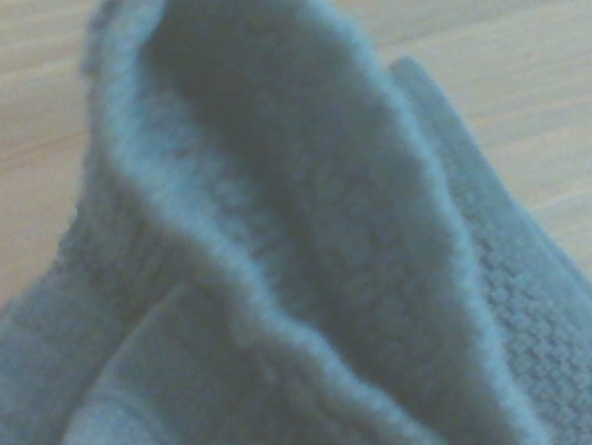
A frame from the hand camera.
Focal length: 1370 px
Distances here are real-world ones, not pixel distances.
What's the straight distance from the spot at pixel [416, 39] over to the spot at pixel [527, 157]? 4.1 cm
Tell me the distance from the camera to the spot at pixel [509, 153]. 33.8 cm
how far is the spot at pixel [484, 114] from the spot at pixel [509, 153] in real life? 1.2 cm
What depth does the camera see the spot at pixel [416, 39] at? 34.3 cm
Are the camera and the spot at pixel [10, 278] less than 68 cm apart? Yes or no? yes
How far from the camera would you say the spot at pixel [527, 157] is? 33.9 cm
